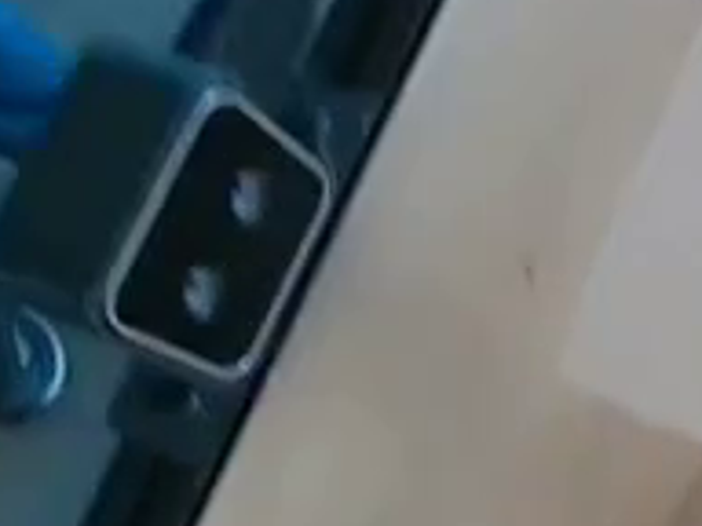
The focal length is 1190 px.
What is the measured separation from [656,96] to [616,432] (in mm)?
66

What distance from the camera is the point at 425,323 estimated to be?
0.231m

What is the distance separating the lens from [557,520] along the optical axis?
0.211 meters

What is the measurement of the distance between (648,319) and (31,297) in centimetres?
10.3

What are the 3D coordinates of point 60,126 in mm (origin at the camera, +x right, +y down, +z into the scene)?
(-43, -20, 204)

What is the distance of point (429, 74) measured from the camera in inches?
9.68

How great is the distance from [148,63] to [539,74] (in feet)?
0.250

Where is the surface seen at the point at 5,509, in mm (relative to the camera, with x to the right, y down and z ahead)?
(-227, 170, 869)

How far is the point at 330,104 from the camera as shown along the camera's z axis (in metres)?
0.250

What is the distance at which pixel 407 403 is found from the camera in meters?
0.228

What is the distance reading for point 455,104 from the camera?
24.2 cm

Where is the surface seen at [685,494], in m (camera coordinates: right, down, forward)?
(0.059, 0.041, 0.205)

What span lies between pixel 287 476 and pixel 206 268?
0.047 metres

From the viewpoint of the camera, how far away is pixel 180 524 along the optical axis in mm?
238

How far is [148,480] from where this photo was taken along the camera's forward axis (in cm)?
24.3

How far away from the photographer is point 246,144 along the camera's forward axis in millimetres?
210

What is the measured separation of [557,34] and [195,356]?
9.4cm
